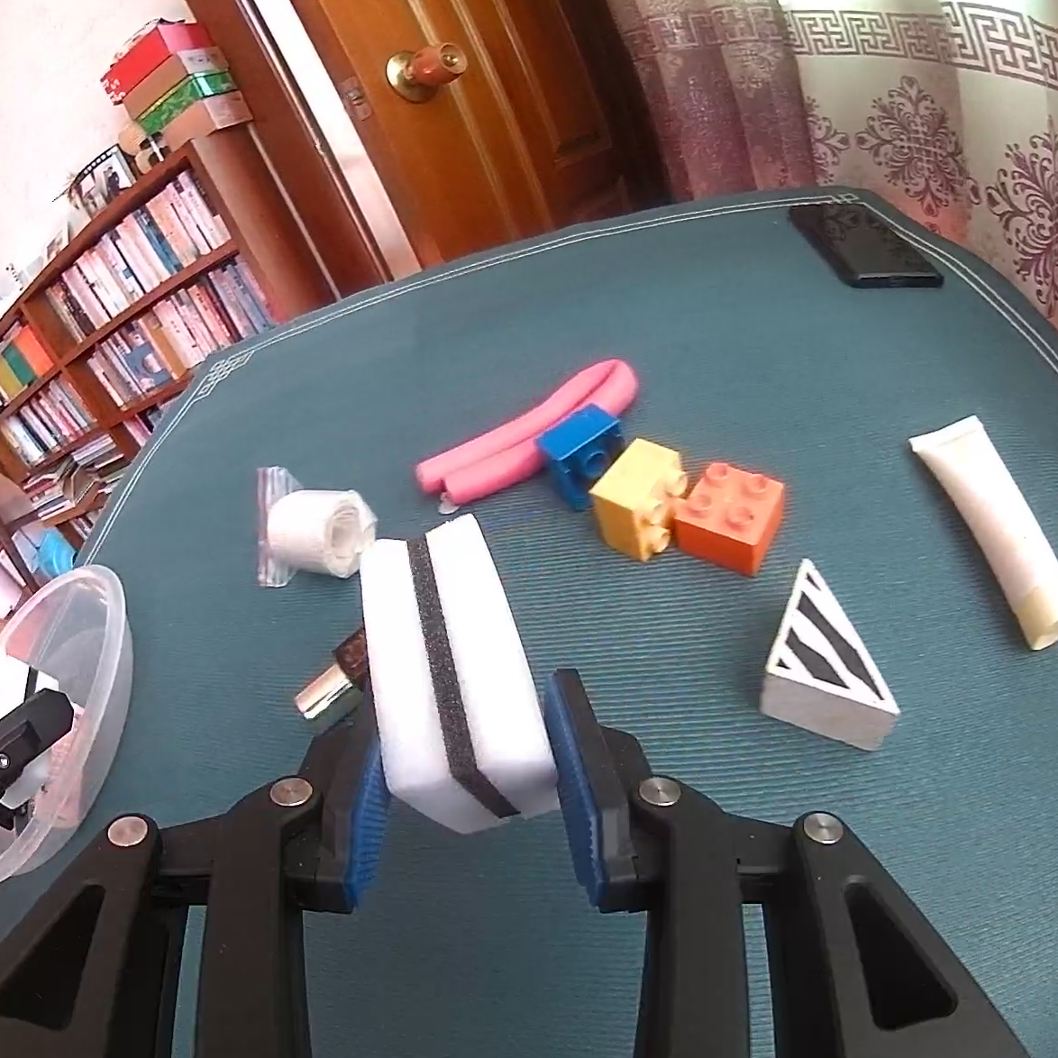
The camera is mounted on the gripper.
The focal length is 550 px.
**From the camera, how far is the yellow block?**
7.2 in

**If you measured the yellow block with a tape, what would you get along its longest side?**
1.7 in

